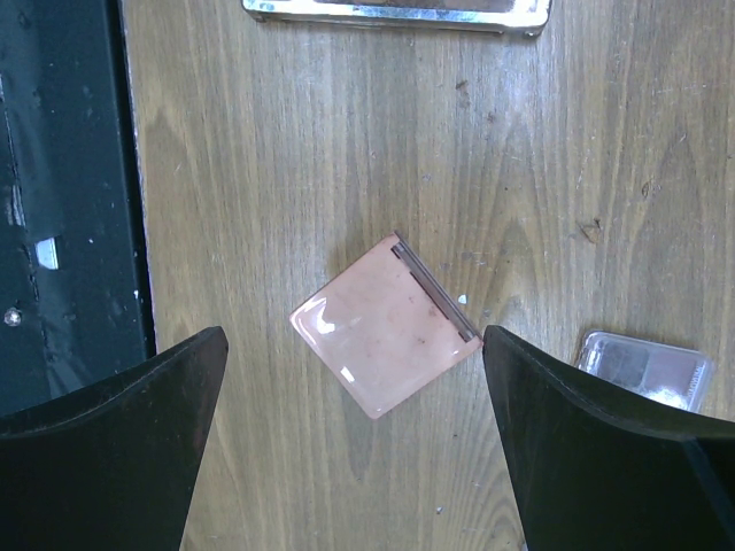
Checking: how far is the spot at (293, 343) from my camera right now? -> 23.3 centimeters
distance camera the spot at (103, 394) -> 9.1 centimeters
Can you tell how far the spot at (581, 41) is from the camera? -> 18.6 centimeters
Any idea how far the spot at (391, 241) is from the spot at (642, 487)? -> 15.2 centimeters
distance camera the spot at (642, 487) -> 6.2 centimeters
